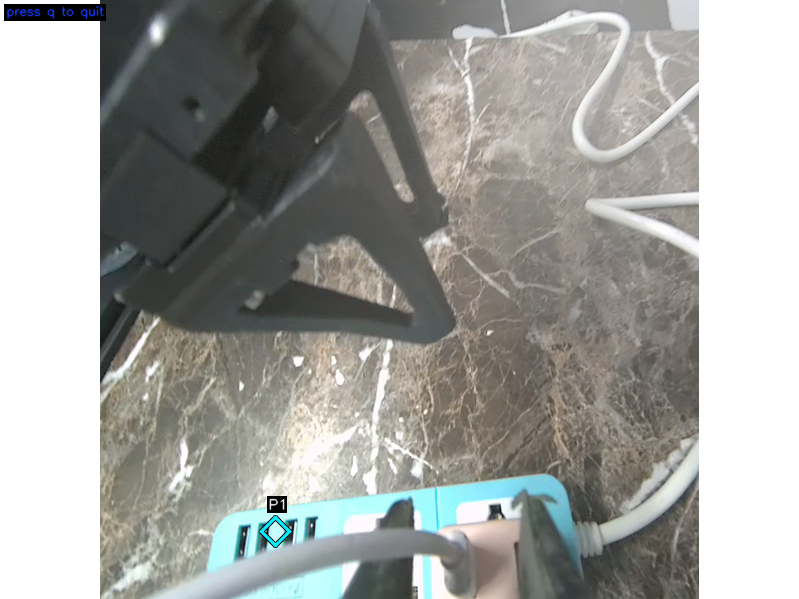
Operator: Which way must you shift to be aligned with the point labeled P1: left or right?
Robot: left
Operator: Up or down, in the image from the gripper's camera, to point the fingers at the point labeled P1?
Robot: down
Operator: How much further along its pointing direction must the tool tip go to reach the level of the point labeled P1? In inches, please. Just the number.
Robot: 2.0
